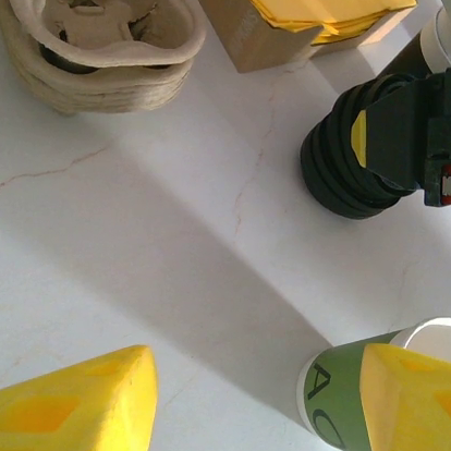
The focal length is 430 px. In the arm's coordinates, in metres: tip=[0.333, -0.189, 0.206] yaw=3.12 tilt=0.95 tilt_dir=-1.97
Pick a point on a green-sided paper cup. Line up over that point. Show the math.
Green-sided paper cup: at (329, 399)
Going straight down, the gripper lands at: (109, 384)
Gap right in the picture ~ 0.121 m
Gap up in the picture ~ -0.009 m
Picture right, in the arm's axes = (cos(yaw), sin(yaw)) = (cos(3.12), sin(3.12)) = (-1.000, 0.022)
Picture up, in the arm's axes = (-sin(yaw), cos(yaw)) = (-0.022, -1.000)
Move = gap right * picture right + gap up * picture up = 0.121 * (-1.000, 0.022) + (-0.009) * (-0.022, -1.000) = (-0.121, 0.012) m
Target = tip + move = (0.333, -0.189) + (-0.121, 0.012) = (0.212, -0.177) m
Distance to move = sqrt((-0.121)**2 + 0.012**2) = 0.122 m
Lined up before the move (within 0.02 m)? 0.122 >= 0.02, so no
